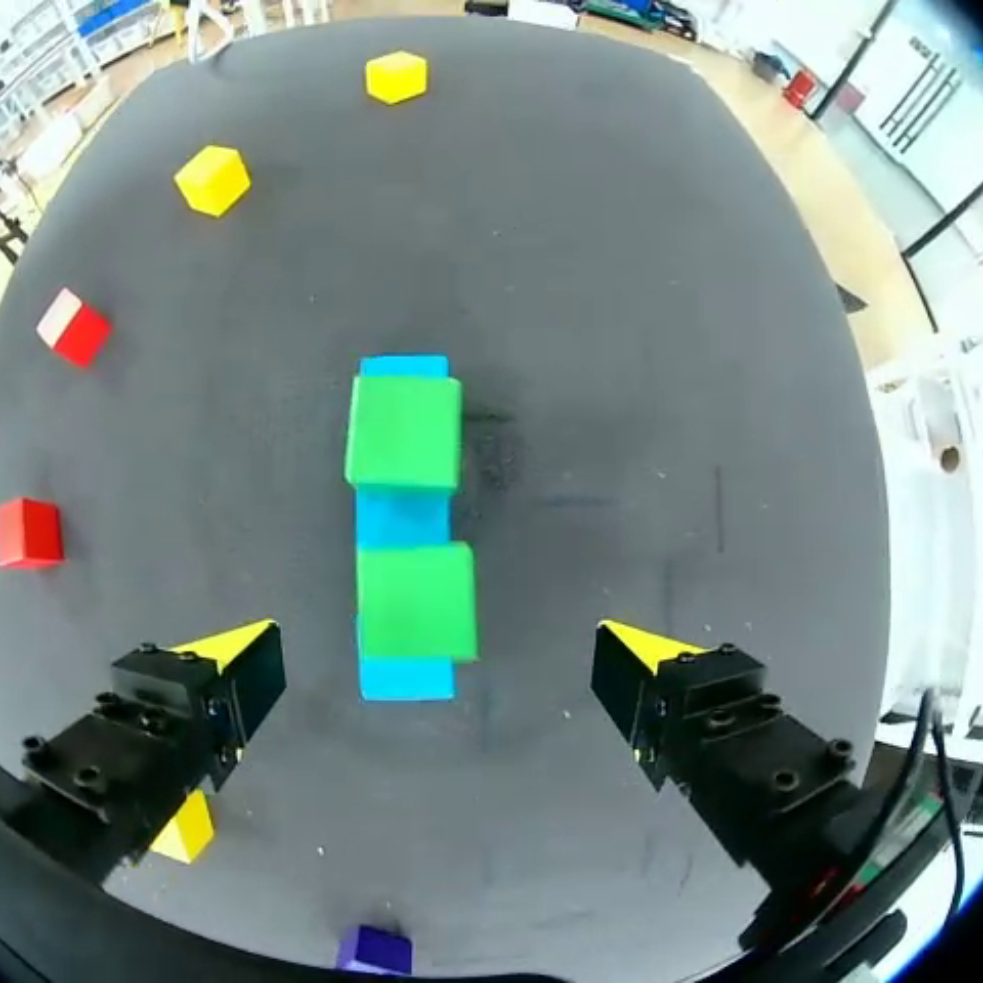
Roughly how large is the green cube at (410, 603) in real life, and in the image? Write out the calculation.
Actual size ≈ 2.9 cm
Endpoints: (359, 606), (474, 601)
Size in the image = sqrt((474 - 359)^2 + (606 - 601)^2) = 115 px
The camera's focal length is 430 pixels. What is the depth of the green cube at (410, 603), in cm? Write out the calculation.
Depth = focal length * actual size / size in the image = 430 * 2.9 / 115 = 10.8 cm
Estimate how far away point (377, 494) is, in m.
0.140
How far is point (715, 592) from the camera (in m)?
0.168
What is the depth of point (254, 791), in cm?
14.0
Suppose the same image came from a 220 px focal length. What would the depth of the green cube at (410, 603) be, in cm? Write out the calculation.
Depth = focal length * actual size / size in the image = 220 * 2.9 / 115 = 5.5 cm
